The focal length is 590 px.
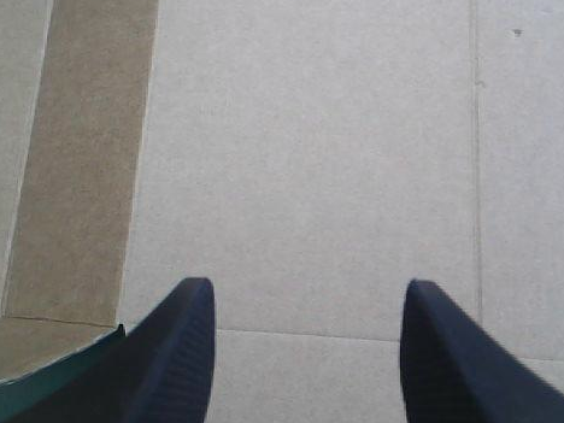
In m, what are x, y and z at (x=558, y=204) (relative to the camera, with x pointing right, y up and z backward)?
(0.152, 0.004, -0.325)

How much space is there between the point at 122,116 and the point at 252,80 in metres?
0.082

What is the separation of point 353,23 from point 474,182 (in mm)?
121

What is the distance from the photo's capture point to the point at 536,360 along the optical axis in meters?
0.312

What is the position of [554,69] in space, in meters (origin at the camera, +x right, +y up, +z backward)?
(0.159, 0.083, -0.338)

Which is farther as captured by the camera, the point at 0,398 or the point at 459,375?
the point at 0,398

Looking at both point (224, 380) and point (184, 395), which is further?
point (224, 380)

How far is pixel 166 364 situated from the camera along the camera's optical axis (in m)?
0.089

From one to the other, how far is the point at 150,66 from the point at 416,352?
0.302m

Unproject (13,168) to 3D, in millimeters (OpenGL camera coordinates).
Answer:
(-163, 27, -369)

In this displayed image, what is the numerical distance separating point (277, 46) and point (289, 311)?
0.522 ft

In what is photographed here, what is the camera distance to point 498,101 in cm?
33.9

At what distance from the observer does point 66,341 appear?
306mm

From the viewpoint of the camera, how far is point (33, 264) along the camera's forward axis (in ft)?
1.155

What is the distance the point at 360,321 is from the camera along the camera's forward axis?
323 mm

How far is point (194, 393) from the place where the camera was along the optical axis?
0.107 m

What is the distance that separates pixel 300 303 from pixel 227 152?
0.319 ft

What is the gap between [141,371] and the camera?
86 millimetres

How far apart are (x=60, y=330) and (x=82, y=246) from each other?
4.8cm

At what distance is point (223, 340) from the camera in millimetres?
326

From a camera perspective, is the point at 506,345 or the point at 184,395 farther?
the point at 506,345
